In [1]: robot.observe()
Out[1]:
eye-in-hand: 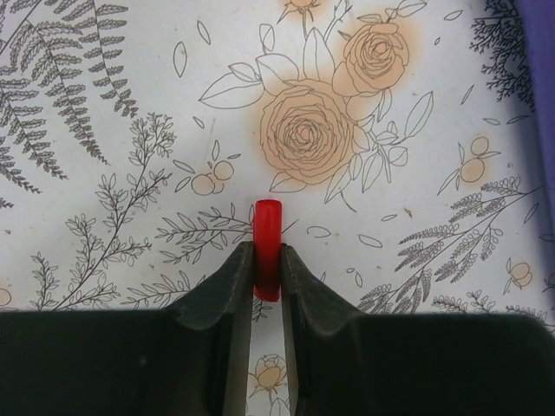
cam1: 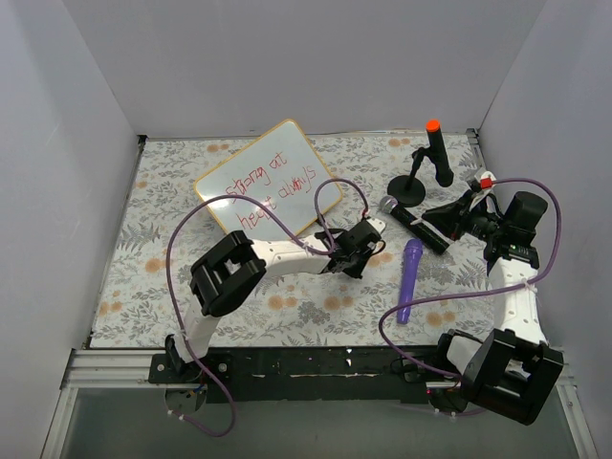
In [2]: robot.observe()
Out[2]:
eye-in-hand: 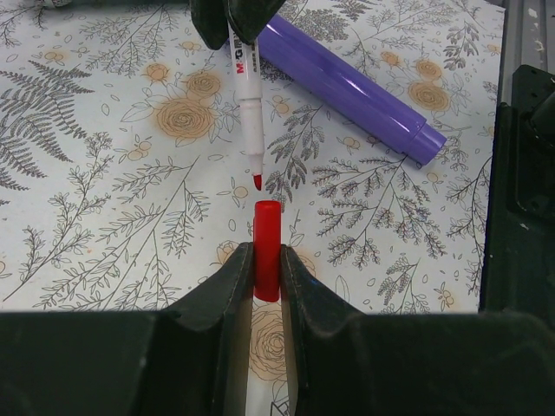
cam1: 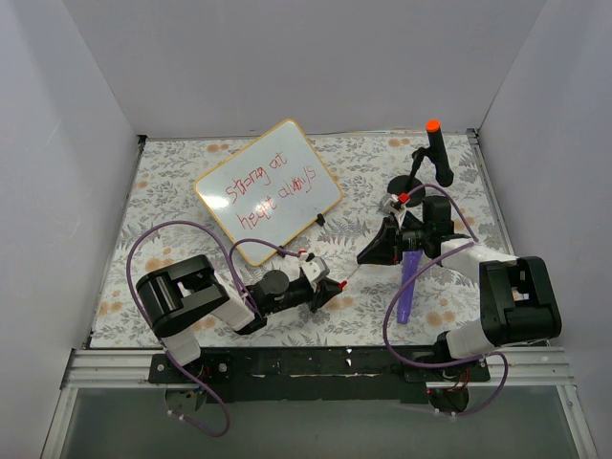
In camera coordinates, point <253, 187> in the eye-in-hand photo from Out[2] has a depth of 0.232 m.
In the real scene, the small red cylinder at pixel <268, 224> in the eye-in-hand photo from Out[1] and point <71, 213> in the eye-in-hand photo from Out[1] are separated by 0.082 m, point to point.
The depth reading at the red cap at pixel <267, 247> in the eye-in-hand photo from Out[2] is 0.137 m.
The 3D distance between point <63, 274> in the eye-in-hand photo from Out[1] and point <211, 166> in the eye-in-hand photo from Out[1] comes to 0.080 m.
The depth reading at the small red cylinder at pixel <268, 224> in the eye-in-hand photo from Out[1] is 0.136 m.
